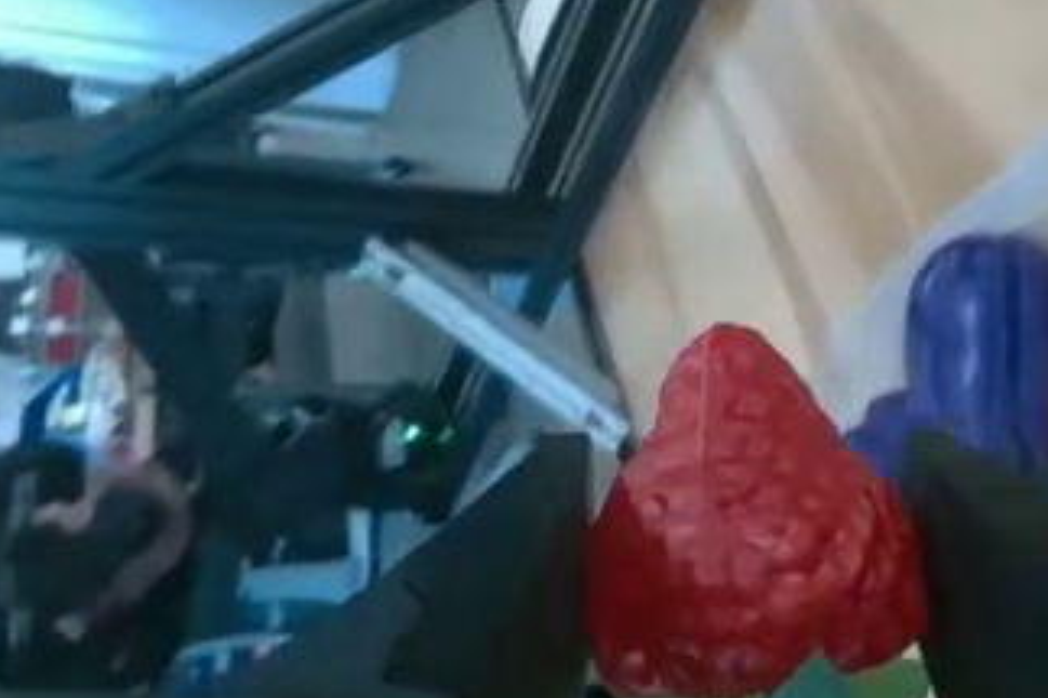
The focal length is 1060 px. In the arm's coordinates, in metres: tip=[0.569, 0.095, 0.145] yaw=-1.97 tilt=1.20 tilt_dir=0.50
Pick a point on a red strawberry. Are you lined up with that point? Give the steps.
Red strawberry: pixel (754, 573)
Where the gripper would land if lowered straight down: (749, 469)
Offset right in the image ≈ 0.014 m
Offset up in the image ≈ -0.010 m
Image right, in the arm's axes = (cos(yaw), sin(yaw)) = (cos(-1.97), sin(-1.97)) = (-0.389, -0.921)
Image up, in the arm's axes = (-sin(yaw), cos(yaw)) = (0.921, -0.389)
Move = offset right · image right + offset up · image up = 0.014 · (-0.389, -0.921) + (-0.010) · (0.921, -0.389) = (-0.015, -0.009) m
New position = tip + move = (0.569, 0.095) + (-0.015, -0.009) = (0.554, 0.086) m
Distance to move = √((-0.015)² + (-0.009)²) = 0.017 m
Lined up (within 0.02 m)? 0.017 < 0.02, so yes
